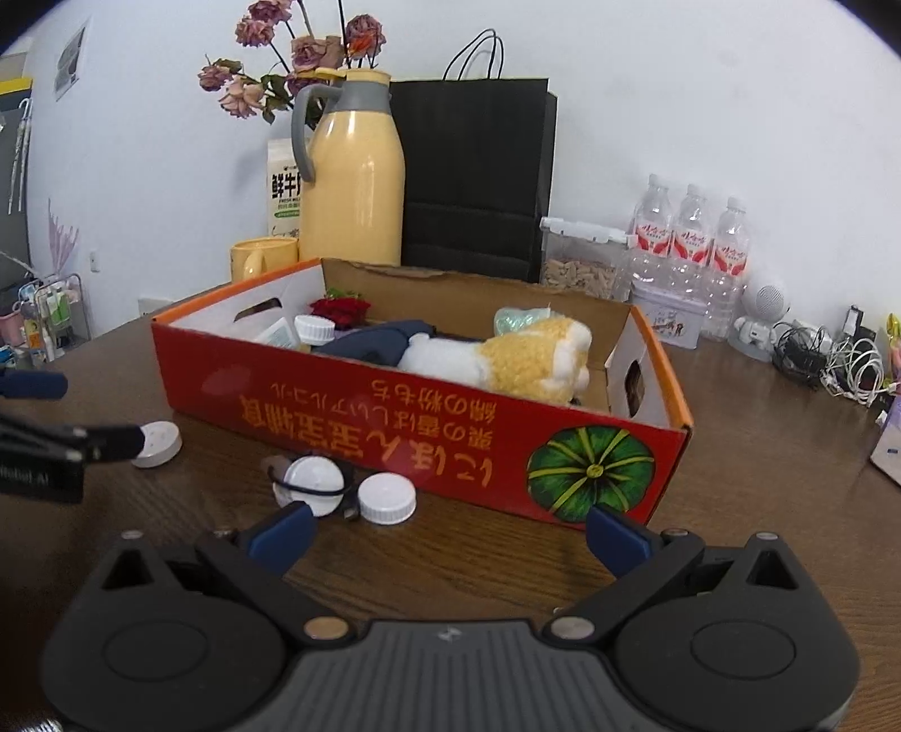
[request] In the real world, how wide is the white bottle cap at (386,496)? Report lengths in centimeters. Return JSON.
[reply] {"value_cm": 2.8}
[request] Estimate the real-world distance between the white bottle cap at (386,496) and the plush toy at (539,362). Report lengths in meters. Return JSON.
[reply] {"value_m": 0.107}
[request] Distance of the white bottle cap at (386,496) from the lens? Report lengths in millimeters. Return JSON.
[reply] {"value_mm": 204}
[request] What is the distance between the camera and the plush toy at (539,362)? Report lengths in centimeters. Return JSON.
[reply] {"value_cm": 22.2}
